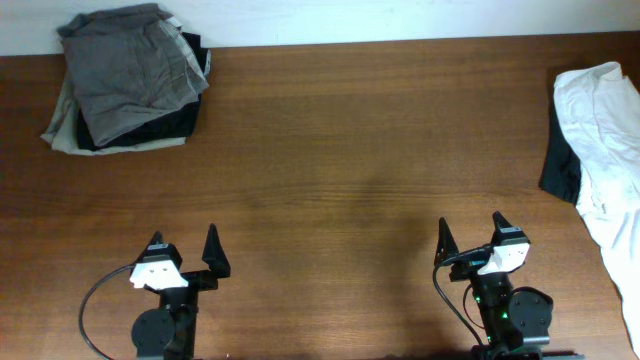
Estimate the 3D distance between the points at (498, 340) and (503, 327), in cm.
4.9
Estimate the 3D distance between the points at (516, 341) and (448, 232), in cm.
19.0
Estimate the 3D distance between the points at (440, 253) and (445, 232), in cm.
4.2
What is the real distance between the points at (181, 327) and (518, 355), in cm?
50.0
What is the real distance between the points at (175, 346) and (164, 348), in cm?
3.4
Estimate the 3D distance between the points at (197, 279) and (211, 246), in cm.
5.4
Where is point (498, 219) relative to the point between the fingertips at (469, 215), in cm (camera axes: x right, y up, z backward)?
4.8, -0.7, 0.3
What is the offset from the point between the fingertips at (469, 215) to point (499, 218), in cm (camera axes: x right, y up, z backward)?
4.8, -0.5, 0.7
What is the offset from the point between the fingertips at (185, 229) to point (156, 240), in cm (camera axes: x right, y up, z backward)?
-4.7, -1.8, 0.5
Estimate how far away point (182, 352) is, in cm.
65.1
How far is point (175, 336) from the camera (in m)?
0.60
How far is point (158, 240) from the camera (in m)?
0.77
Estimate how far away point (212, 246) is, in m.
0.71
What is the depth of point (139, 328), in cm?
59.4
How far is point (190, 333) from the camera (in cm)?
67.2
